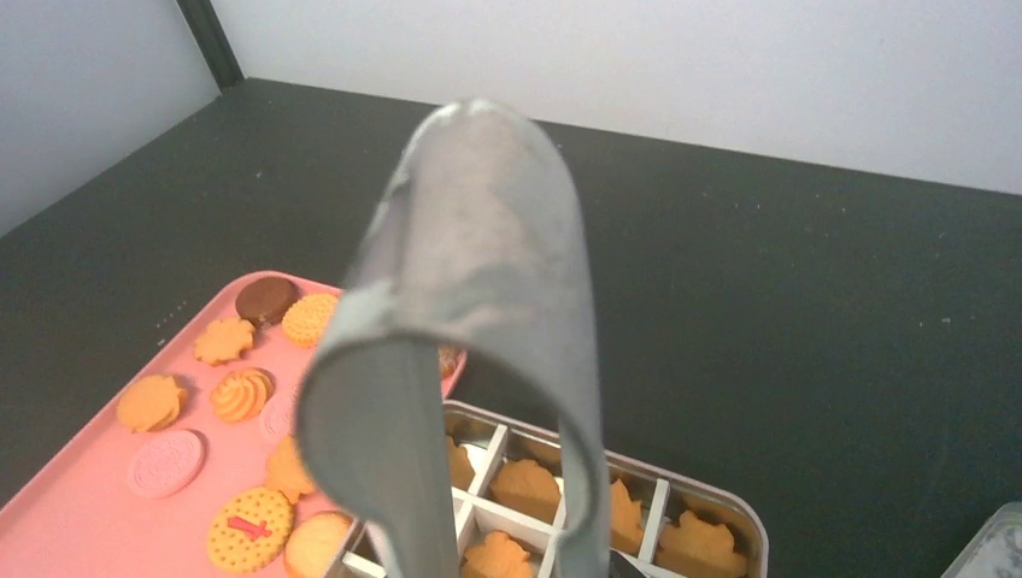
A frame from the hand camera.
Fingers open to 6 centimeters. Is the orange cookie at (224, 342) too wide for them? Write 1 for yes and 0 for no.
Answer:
0
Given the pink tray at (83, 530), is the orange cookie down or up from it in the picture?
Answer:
Up.
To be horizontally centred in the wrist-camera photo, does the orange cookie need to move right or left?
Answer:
Right.
